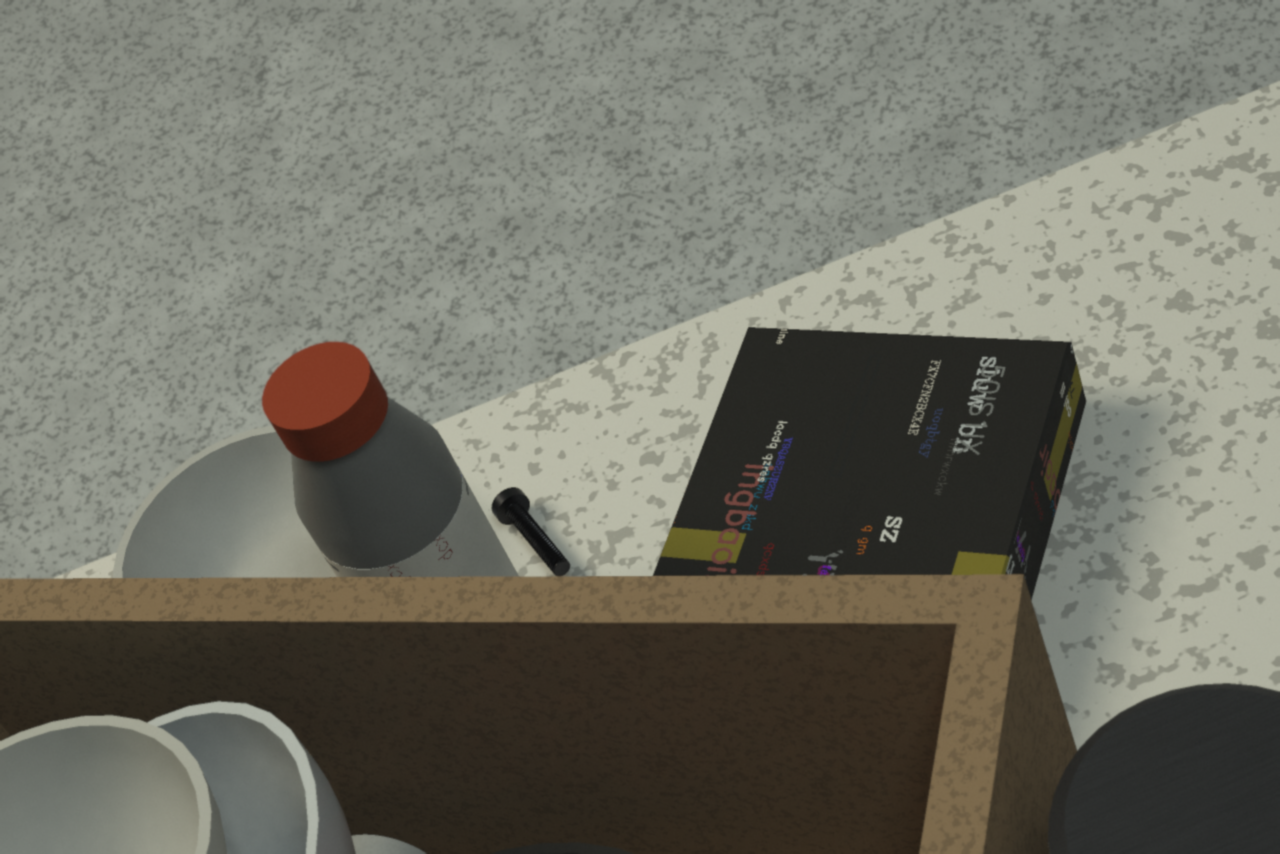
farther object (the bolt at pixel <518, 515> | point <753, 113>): Point <753, 113>.
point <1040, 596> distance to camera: 0.68 m.
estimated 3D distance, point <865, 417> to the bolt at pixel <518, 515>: 0.11 m.
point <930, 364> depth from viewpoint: 0.71 m.
